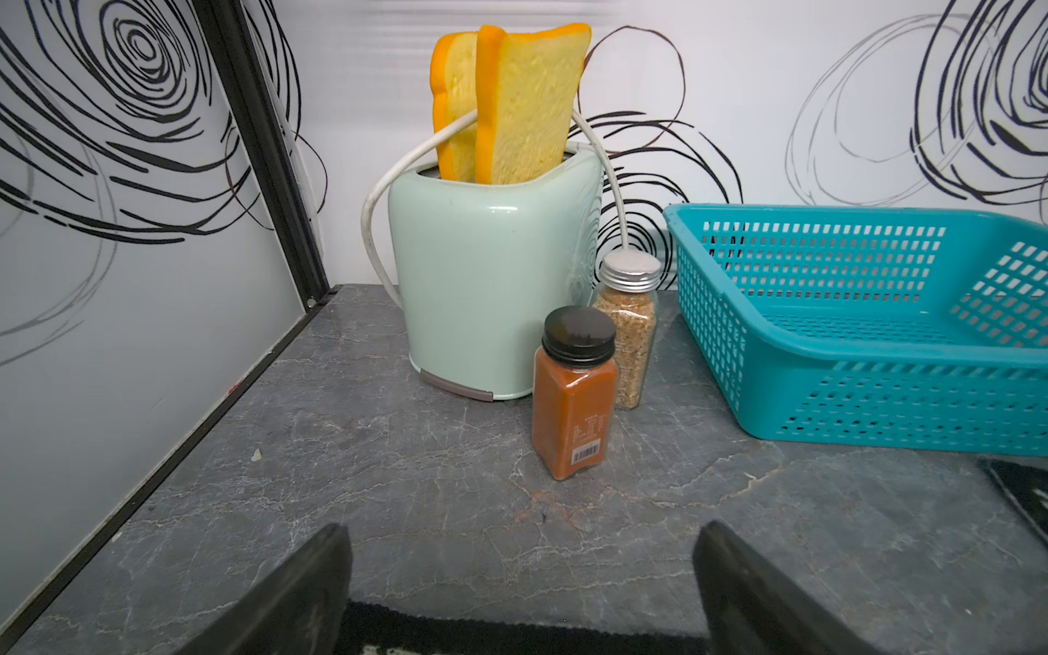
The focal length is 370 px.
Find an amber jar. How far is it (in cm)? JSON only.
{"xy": [576, 371], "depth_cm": 20.2}
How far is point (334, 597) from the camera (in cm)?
8.7
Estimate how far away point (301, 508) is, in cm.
23.1
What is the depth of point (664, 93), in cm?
39.5
